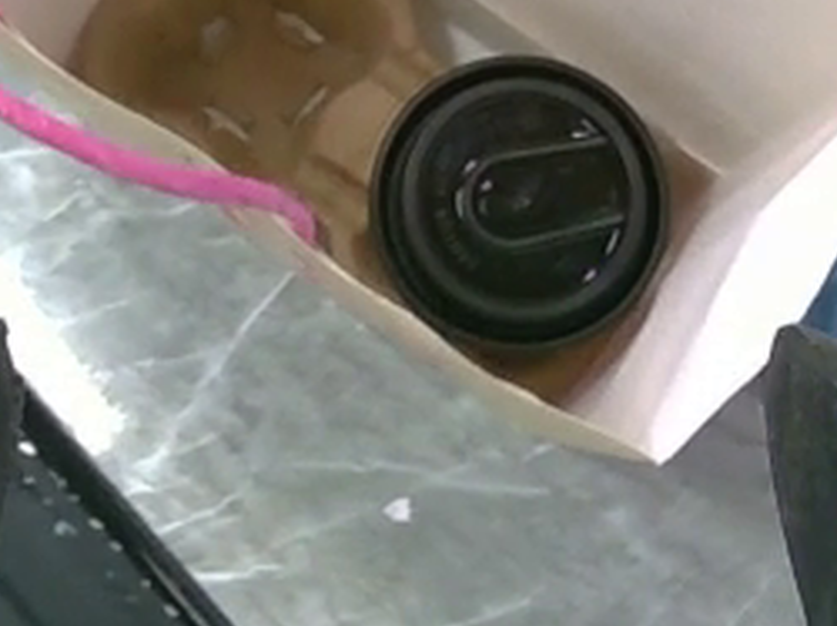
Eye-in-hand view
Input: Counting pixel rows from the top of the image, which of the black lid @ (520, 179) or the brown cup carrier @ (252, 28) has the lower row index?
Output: The brown cup carrier
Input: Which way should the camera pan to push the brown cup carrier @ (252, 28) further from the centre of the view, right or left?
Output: Right
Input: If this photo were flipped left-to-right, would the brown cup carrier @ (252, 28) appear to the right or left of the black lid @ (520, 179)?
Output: Right
